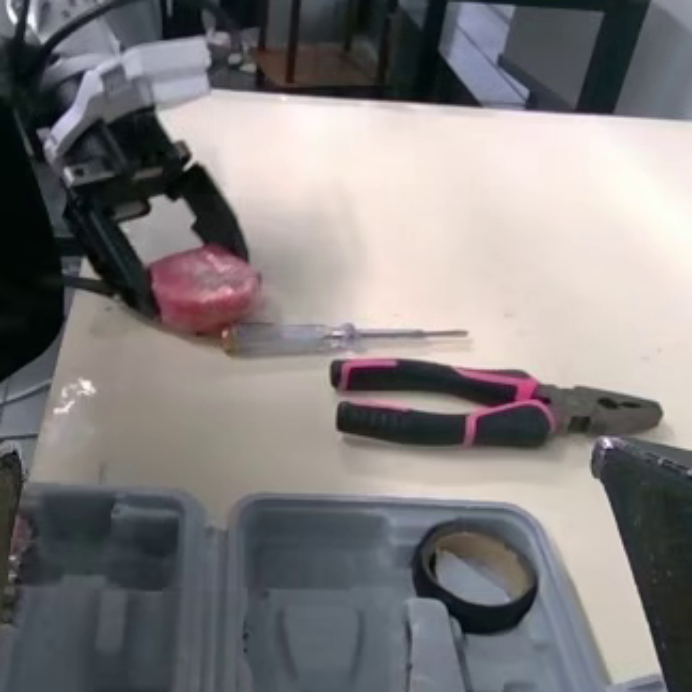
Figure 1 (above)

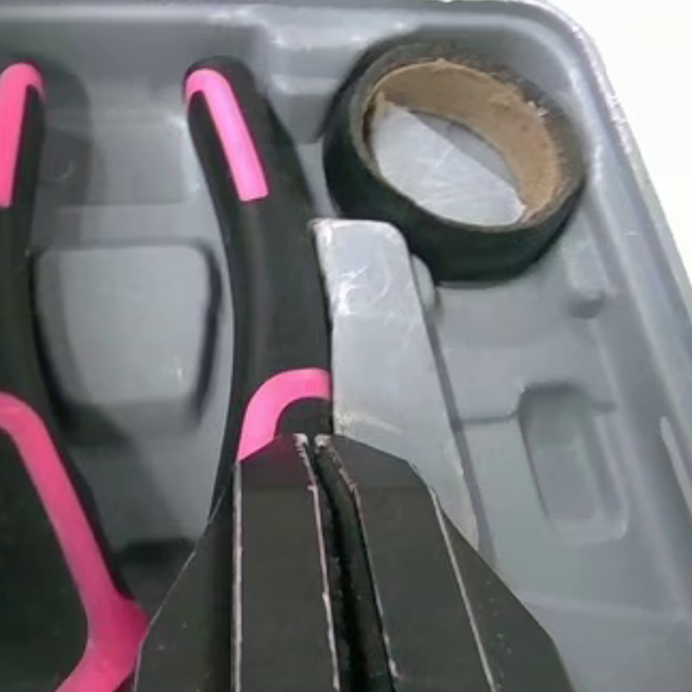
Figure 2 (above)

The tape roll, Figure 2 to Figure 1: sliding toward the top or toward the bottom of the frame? toward the bottom
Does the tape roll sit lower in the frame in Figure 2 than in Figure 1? no
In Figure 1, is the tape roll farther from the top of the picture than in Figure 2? yes
